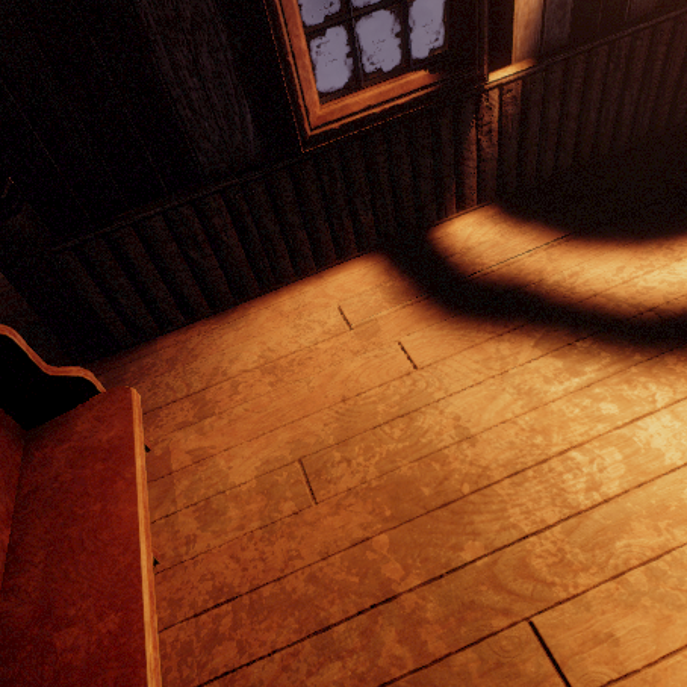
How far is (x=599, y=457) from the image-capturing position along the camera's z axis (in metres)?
2.11

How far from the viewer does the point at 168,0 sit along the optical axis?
2206 mm

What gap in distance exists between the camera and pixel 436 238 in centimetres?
343

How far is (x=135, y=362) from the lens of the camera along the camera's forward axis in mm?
3123

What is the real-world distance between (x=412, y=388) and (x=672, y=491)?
1149 millimetres

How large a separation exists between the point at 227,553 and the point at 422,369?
133cm

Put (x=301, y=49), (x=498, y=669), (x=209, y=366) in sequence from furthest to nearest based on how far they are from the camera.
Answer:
(x=209, y=366), (x=301, y=49), (x=498, y=669)

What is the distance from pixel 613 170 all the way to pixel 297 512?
127 inches

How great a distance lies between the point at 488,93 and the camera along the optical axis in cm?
304

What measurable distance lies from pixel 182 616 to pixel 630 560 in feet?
5.71

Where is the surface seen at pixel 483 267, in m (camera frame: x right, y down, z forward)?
(0.87, -0.48, 3.10)

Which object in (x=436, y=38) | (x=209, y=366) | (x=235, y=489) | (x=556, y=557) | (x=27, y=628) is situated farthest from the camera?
(x=436, y=38)

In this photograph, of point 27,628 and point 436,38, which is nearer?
point 27,628

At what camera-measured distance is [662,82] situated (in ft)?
11.4

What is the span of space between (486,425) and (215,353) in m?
1.68

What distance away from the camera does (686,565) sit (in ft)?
5.84

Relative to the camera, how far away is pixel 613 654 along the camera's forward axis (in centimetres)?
163

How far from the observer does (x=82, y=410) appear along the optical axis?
7.06 ft

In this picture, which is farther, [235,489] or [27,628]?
[235,489]

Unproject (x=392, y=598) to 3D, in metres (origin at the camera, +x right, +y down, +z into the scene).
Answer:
(0.18, 0.98, 1.86)

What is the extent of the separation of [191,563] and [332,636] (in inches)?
27.8

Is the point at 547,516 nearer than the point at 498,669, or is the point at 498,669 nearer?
the point at 498,669

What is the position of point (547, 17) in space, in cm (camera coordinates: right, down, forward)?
(118, -190, 292)
